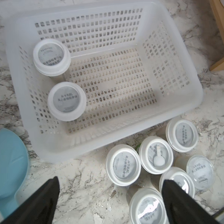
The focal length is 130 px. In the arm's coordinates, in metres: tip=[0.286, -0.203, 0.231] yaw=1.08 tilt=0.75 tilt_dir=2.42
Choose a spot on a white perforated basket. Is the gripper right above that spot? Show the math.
White perforated basket: pixel (123, 11)
Where the gripper would land: (92, 160)
Error right in the picture ≈ 0.056 m
Error up in the picture ≈ 0.313 m
Picture right, in the arm's axes = (cos(yaw), sin(yaw)) = (cos(1.08), sin(1.08)) = (0.471, 0.882)
Picture up, in the arm's axes = (-sin(yaw), cos(yaw)) = (-0.882, 0.471)
Move = error right * picture right + error up * picture up = 0.056 * (0.471, 0.882) + 0.313 * (-0.882, 0.471) = (-0.250, 0.197) m
Goal = tip + move = (0.286, -0.203) + (-0.250, 0.197) = (0.036, -0.006) m
Distance to move = sqrt((-0.250)^2 + 0.197^2) = 0.318 m
Lined up (within 0.02 m)? 0.318 >= 0.02, so no
